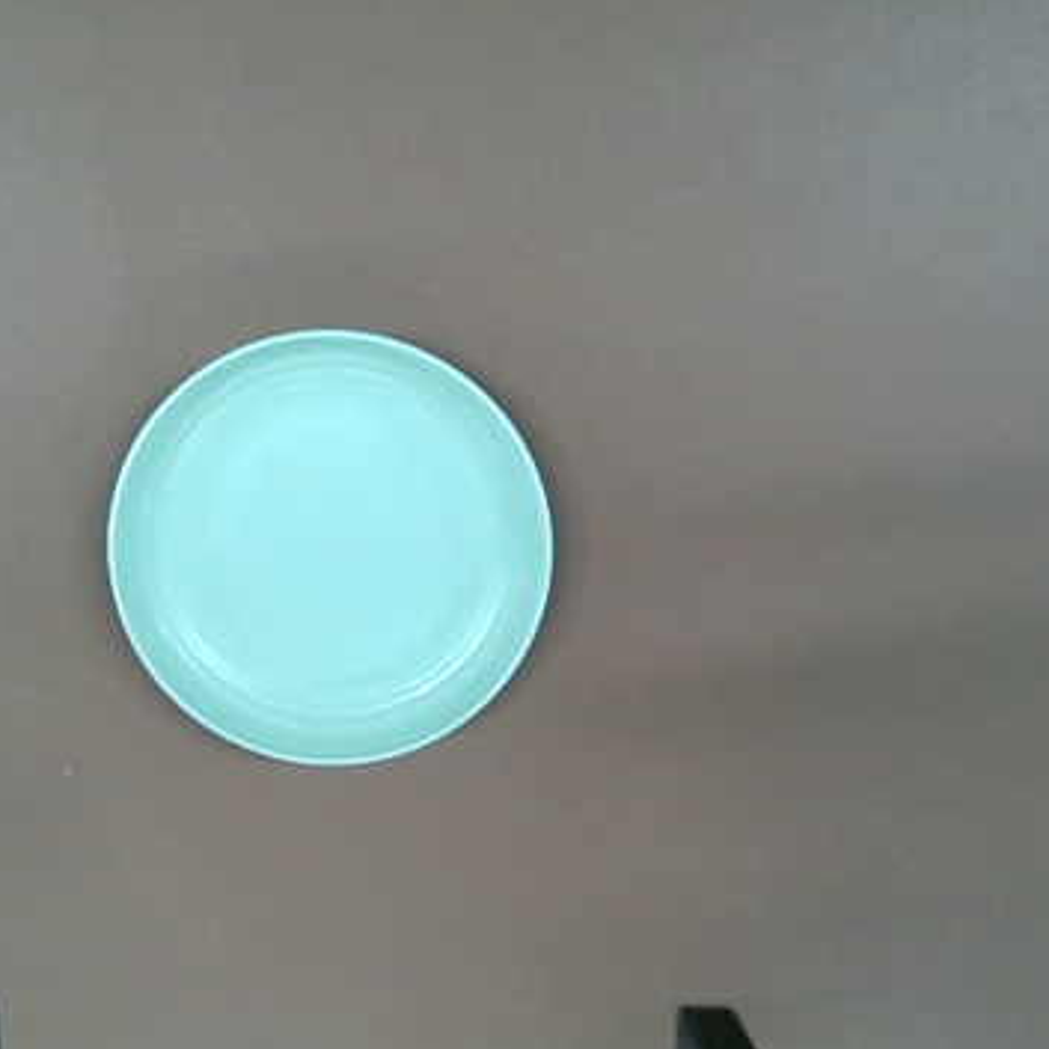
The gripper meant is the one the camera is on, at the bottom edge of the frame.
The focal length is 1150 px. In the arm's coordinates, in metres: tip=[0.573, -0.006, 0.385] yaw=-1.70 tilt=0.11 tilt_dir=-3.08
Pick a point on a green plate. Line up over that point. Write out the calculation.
Green plate: at (331, 548)
Spot straight below the gripper: (374, 563)
Gap right in the image ~ -0.020 m
Gap up in the image ~ 0.007 m
Image right, in the arm's axes = (cos(yaw), sin(yaw)) = (cos(-1.70), sin(-1.70)) = (-0.129, -0.992)
Image up, in the arm's axes = (-sin(yaw), cos(yaw)) = (0.992, -0.129)
Move = gap right * image right + gap up * image up = -0.020 * (-0.129, -0.992) + 0.007 * (0.992, -0.129) = (0.010, 0.019) m
Target = tip + move = (0.573, -0.006) + (0.010, 0.019) = (0.583, 0.013) m
Length of the move = sqrt(0.010**2 + 0.019**2) = 0.021 m
Lined up before moving (within 0.02 m)? 0.021 >= 0.02, so no
